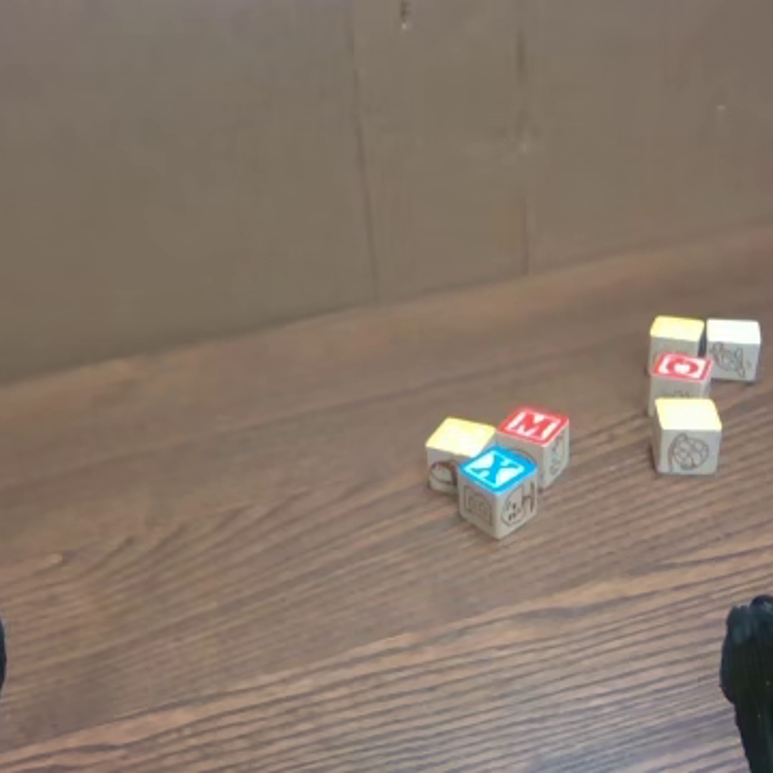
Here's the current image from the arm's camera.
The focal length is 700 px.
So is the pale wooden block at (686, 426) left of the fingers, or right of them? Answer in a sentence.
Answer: To line up with the pale wooden block at (686, 426), the gripper must shift right.
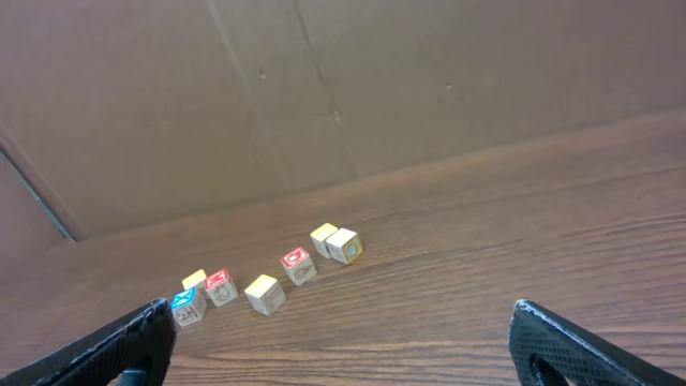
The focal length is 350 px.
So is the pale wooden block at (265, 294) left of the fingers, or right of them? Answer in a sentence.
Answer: To line up with the pale wooden block at (265, 294), the gripper must shift left.
